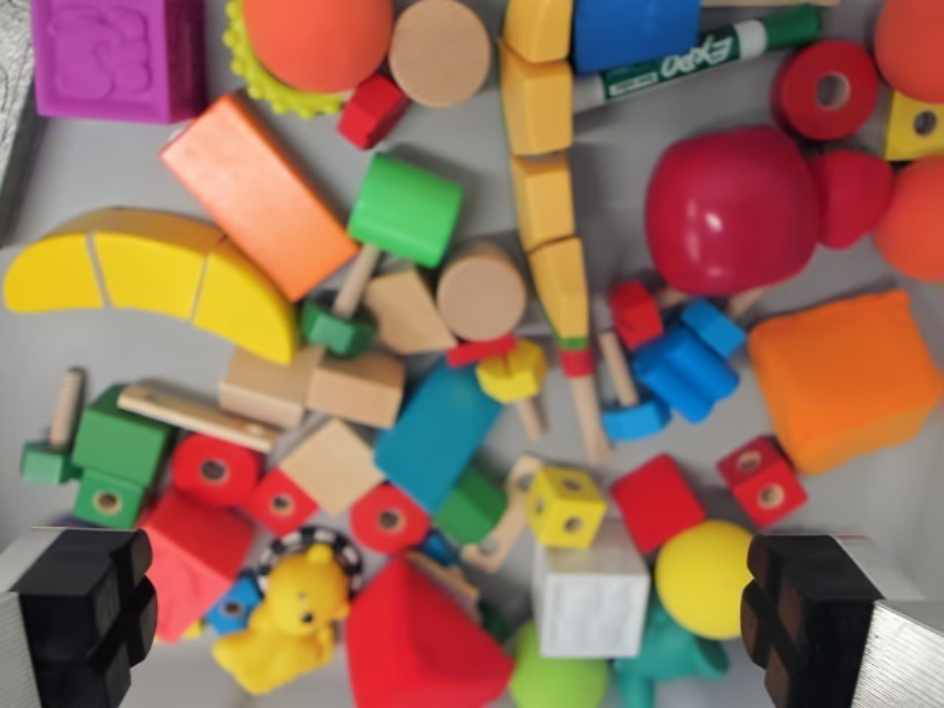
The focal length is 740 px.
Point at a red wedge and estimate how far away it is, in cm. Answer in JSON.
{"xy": [413, 642], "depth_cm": 39.5}
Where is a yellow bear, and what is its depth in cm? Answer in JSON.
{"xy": [295, 612], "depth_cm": 41.8}
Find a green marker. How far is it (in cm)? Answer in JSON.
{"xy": [708, 56], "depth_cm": 34.9}
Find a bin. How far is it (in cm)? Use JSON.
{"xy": [44, 177], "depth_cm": 36.8}
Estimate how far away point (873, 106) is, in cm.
36.6
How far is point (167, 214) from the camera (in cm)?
37.6
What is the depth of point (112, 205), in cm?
37.4
